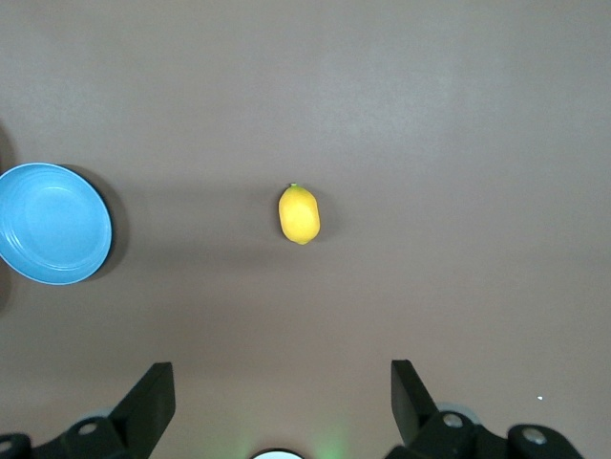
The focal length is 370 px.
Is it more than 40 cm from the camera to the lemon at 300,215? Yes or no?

yes

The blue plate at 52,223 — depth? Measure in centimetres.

approx. 59.6 cm

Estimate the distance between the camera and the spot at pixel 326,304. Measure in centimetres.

approx. 63.5 cm

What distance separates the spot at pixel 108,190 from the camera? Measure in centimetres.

approx. 59.3 cm

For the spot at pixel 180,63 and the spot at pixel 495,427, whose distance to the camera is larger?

the spot at pixel 495,427

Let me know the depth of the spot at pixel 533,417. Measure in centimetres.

approx. 68.3 cm

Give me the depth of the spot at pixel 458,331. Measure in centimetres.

approx. 64.3 cm

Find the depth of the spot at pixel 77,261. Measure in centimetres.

approx. 60.6 cm

